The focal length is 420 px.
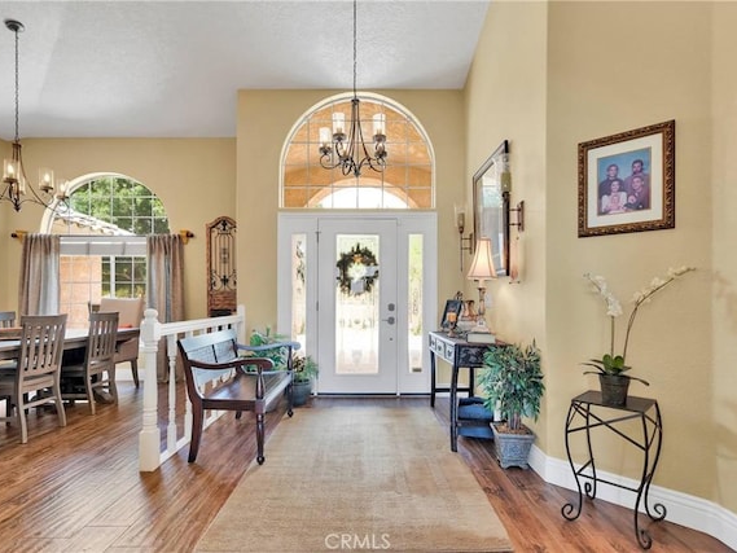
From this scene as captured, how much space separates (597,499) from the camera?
254 centimetres

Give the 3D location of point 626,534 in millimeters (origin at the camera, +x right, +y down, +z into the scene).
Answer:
(1310, 1314, 2171)

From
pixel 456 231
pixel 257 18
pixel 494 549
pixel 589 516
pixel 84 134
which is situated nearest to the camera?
pixel 494 549

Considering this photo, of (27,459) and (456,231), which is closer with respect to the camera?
(27,459)

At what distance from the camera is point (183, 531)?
2105 mm

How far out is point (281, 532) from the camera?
82.6 inches

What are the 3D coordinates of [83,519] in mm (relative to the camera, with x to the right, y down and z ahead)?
(-1558, 1329, 2215)

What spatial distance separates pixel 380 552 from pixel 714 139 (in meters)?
2.71

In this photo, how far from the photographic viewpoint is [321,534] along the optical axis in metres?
2.10

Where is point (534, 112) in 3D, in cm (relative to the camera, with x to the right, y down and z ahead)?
(115, -114, 293)

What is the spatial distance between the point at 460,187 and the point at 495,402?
2.85 m

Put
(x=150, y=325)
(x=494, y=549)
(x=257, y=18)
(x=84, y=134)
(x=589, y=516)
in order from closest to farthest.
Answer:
(x=494, y=549) < (x=589, y=516) < (x=150, y=325) < (x=257, y=18) < (x=84, y=134)

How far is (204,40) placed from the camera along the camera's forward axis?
4.13 metres

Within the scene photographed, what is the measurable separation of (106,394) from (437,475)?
387cm

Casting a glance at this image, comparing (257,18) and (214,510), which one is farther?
(257,18)

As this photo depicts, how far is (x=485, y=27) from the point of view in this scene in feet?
13.4

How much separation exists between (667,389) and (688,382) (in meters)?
0.10

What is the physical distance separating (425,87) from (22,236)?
5.92 metres

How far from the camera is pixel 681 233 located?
235 cm

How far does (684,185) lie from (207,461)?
3474 mm

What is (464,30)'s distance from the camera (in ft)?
13.8

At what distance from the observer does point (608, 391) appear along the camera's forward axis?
7.34 feet

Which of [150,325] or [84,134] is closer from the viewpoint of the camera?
[150,325]
